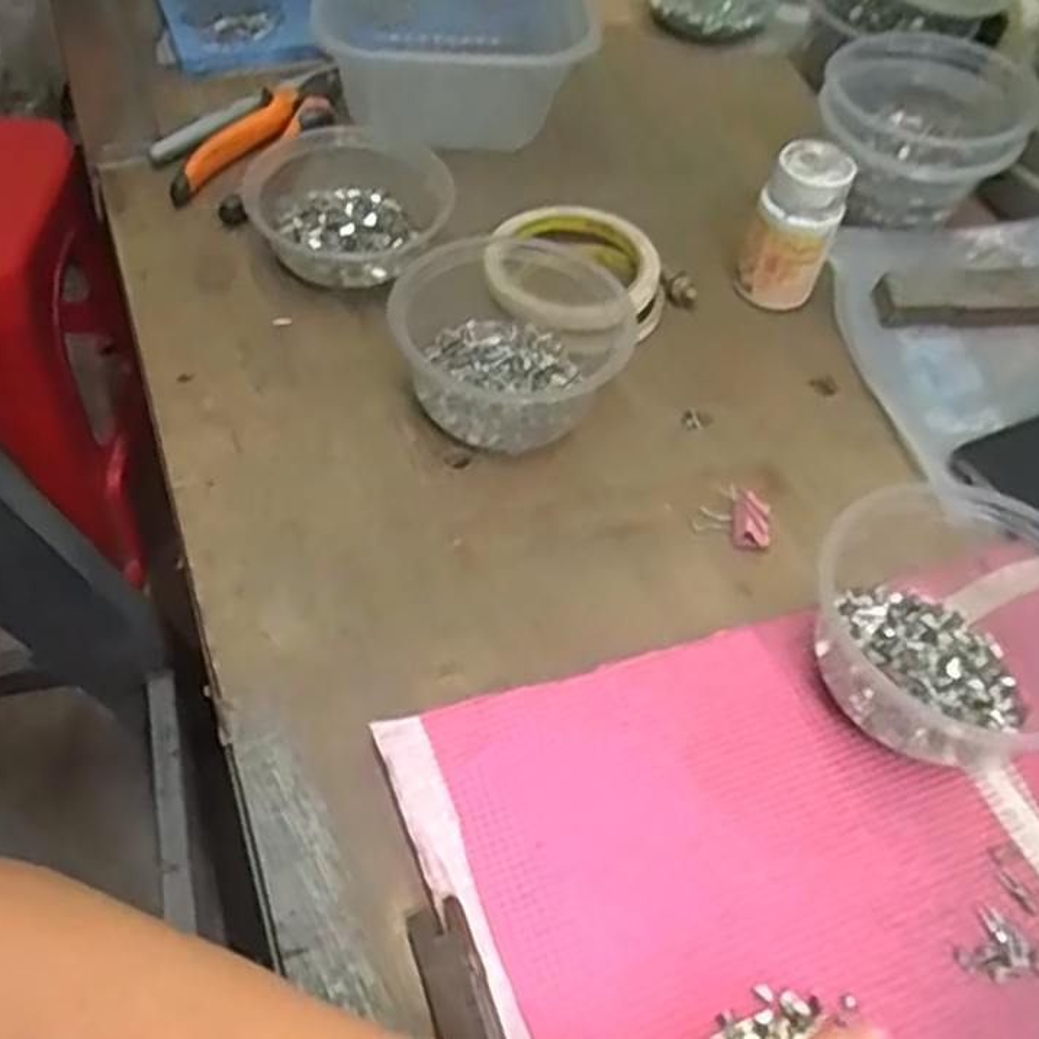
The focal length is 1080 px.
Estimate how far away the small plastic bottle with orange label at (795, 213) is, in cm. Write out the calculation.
Opposite edges: (829, 141), (760, 309)
True span: about 9.8 cm
Span in pixels = sqrt((829 - 760)^2 + (309 - 141)^2) = 182 px
Distance from the camera = focal length * true span / span in pixels = 1080 * 9.8 / 182 = 58.2 cm
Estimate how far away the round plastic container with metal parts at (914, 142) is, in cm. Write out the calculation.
Opposite edges: (818, 107), (1038, 107)
True span: about 13.2 cm
Span in pixels = 1038 - 818 = 220 px
Distance from the camera = focal length * true span / span in pixels = 1080 * 13.2 / 220 = 64.8 cm
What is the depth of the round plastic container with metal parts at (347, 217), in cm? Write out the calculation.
Opposite edges: (239, 195), (456, 195)
True span: about 12.4 cm
Span in pixels = 456 - 239 = 217 px
Distance from the camera = focal length * true span / span in pixels = 1080 * 12.4 / 217 = 61.7 cm
